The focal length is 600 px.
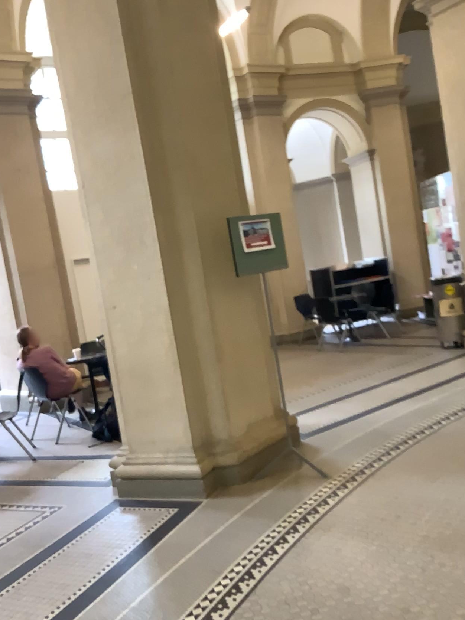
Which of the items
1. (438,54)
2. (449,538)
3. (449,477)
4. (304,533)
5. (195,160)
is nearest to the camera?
(438,54)

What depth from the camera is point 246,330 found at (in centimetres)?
439

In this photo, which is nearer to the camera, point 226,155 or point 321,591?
point 321,591

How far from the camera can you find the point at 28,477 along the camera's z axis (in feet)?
16.1

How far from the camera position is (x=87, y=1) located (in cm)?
392

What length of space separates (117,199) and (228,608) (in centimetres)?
262

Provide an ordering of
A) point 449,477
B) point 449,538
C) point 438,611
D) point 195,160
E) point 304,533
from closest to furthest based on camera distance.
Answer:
point 438,611
point 449,538
point 304,533
point 449,477
point 195,160

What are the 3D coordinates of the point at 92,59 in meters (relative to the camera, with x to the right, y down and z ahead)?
(-0.93, -1.67, 3.96)

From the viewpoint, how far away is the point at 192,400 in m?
4.19

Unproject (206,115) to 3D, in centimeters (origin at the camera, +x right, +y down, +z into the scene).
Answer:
(-18, -140, 430)

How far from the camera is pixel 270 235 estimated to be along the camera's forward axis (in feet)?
13.8

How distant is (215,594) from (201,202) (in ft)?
8.23

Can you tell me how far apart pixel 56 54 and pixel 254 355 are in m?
2.57

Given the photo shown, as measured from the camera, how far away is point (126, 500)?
4102 mm

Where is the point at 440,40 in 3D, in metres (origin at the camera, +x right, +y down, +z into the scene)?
(0.67, -0.87, 1.94)

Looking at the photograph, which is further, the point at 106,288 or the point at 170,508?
the point at 106,288

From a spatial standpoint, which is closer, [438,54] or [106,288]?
[438,54]

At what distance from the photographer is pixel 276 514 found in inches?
140

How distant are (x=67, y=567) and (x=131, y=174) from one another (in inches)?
95.9

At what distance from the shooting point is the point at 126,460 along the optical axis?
420 cm

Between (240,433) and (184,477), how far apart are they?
525 millimetres

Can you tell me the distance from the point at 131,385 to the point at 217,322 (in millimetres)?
754

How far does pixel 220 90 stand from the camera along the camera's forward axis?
4441mm
